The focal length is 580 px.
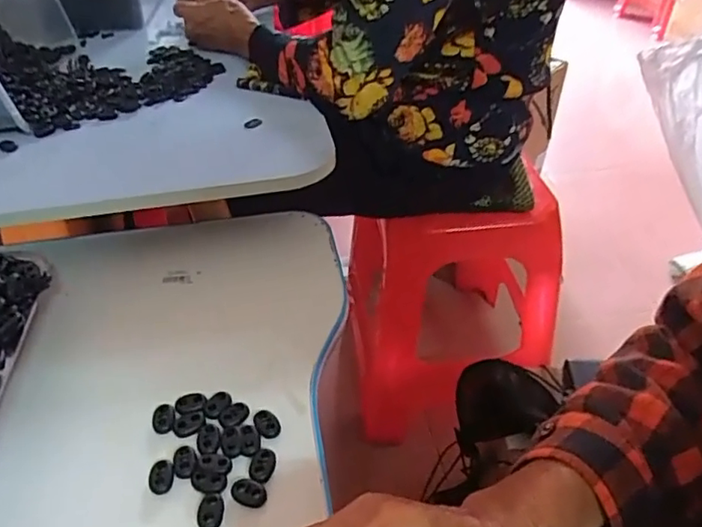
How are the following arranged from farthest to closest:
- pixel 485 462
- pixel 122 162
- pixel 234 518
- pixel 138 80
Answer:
pixel 485 462 > pixel 138 80 > pixel 122 162 > pixel 234 518

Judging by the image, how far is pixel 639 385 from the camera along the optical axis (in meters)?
0.353

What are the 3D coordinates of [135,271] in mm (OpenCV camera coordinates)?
(-195, 7, 506)

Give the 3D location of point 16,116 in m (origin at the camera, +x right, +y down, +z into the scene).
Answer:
(-0.343, -0.150, 0.564)

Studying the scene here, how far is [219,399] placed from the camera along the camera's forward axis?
0.389 m

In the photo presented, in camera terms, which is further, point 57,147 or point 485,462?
point 485,462

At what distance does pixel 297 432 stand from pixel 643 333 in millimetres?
238

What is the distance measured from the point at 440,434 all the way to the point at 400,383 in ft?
0.454

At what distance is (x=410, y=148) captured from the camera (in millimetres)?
773

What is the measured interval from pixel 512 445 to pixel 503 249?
0.306 meters

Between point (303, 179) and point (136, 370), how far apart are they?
0.677 ft

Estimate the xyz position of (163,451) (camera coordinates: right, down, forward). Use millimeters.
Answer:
(-121, 122, 361)

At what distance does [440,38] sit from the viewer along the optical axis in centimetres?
71.6

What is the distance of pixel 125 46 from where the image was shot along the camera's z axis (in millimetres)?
807

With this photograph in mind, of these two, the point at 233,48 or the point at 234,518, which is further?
the point at 233,48

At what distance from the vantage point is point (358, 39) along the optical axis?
569 millimetres

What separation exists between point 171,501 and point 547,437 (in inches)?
8.87

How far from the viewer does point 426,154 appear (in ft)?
2.532

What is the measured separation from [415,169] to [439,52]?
14.7 cm

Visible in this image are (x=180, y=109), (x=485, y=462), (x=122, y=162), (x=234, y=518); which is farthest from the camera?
(x=485, y=462)

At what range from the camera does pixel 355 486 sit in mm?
1097

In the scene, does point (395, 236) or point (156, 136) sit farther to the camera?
point (395, 236)

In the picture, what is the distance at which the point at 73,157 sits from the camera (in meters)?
0.556
